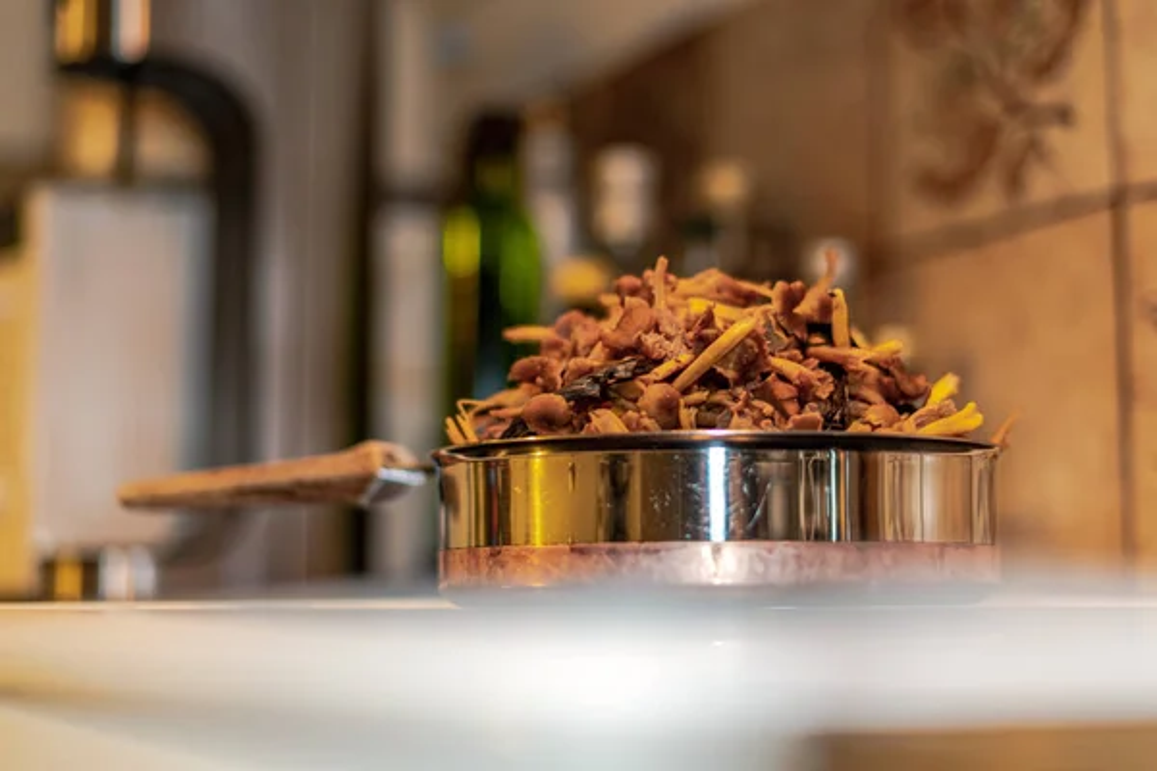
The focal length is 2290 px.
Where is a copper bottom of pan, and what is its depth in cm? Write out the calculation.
Pixel: (722, 569)
Opposite edges: (444, 569), (999, 569)
Span in the image = 999 − 444 = 555 px
Actual span ≈ 18.2 cm
Distance from the camera = focal length × actual span / span in the image = 2290 × 18.2 / 555 = 75.1 cm
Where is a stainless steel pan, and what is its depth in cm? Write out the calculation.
Pixel: (660, 509)
Opposite edges: (120, 494), (992, 517)
Span in the image = √((992 − 120)² + (517 − 494)²) = 872 px
Actual span ≈ 28.7 cm
Distance from the camera = focal length × actual span / span in the image = 2290 × 28.7 / 872 = 75.4 cm
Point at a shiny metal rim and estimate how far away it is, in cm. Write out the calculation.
Pixel: (720, 442)
Opposite edges: (434, 453), (994, 446)
Span in the image = √((994 − 434)² + (453 − 446)²) = 560 px
Actual span ≈ 18.3 cm
Distance from the camera = focal length × actual span / span in the image = 2290 × 18.3 / 560 = 74.8 cm
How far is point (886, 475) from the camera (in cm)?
75.5
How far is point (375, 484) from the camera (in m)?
0.871
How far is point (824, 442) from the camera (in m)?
0.743
